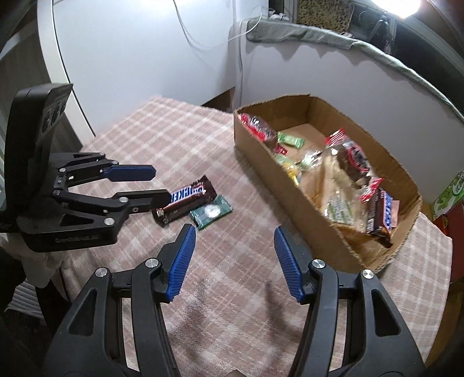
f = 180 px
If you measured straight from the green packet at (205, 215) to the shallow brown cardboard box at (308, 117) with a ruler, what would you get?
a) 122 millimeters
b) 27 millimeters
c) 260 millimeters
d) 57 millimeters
c
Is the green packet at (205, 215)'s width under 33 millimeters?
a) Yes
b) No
a
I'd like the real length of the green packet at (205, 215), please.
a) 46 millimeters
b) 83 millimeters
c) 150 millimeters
a
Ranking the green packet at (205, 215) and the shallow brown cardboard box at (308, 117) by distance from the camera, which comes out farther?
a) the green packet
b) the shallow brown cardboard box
b
